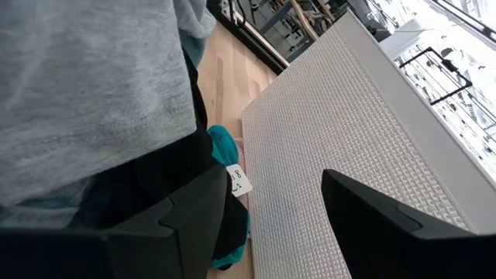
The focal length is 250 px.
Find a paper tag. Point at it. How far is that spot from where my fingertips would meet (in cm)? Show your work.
Where the fingertips would meet: at (271, 183), depth ≈ 10.9 cm
Paper tag: at (242, 185), depth ≈ 27.0 cm
Ahead = object depth - fingertip depth = 27.0 - 10.9 = 16.1 cm
Right of the fingertips ≈ -1.6 cm
Down from the fingertips ≈ 3.0 cm
Straight-line distance = sqrt(ahead^2 + right^2 + down^2) = sqrt(16.1^2 + (-1.6)^2 + 3.0^2) = 16.5 cm
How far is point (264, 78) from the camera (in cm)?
62.3
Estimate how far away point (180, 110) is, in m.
0.112
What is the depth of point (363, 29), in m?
0.285
